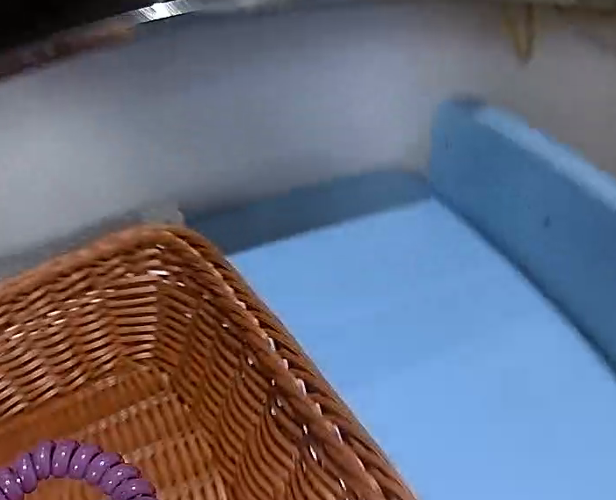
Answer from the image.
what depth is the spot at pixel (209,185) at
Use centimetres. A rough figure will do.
36
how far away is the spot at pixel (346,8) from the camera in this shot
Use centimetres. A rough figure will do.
34
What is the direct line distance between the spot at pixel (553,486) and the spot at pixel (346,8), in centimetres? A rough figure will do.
30
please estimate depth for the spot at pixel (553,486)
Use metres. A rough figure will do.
0.21
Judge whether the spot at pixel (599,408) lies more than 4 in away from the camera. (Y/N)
Y
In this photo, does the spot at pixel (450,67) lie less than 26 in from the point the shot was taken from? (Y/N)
Y
